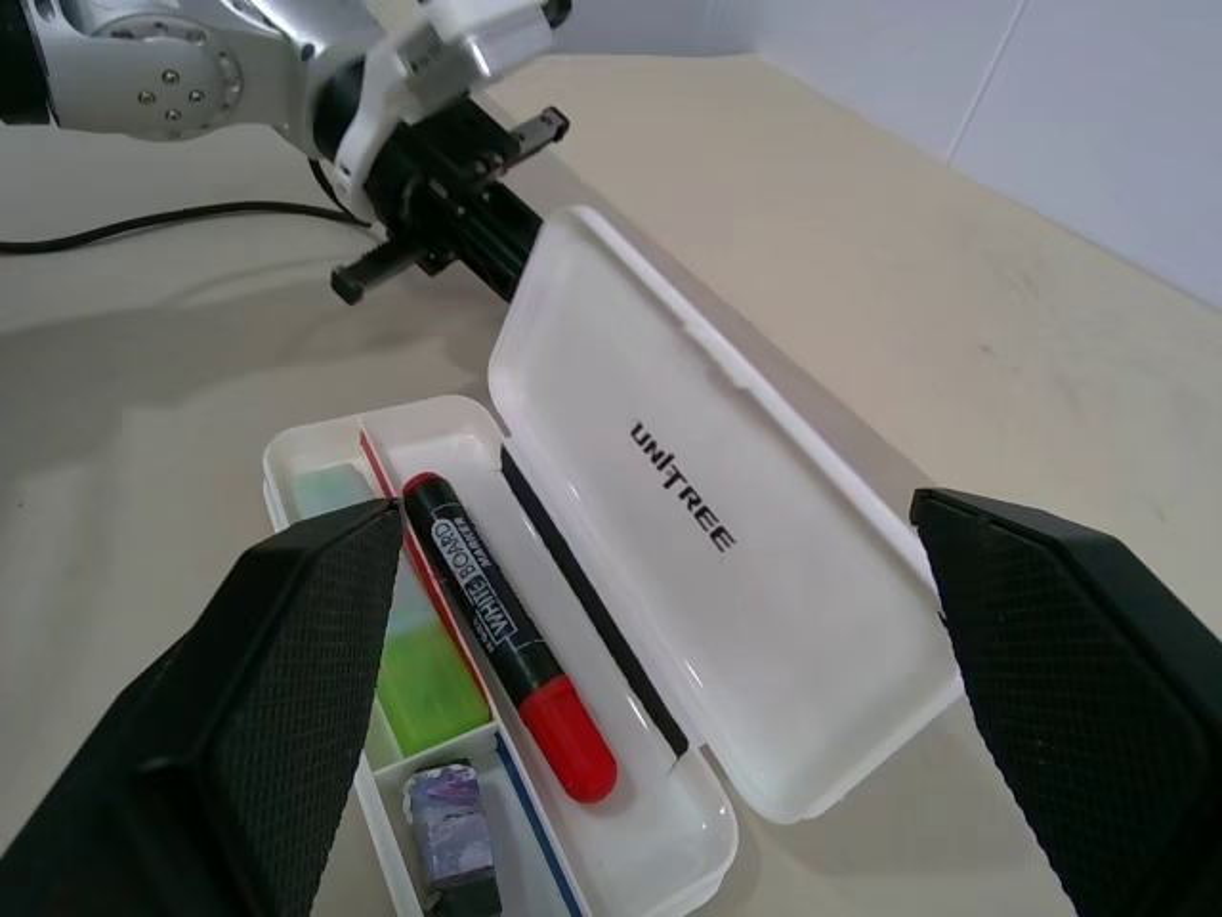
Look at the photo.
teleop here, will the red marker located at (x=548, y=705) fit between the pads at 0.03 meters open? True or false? True.
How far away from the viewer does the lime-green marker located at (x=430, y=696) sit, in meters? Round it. 0.20
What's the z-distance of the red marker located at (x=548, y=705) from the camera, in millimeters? 208
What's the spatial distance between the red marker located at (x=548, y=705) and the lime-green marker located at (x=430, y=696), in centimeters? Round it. 3
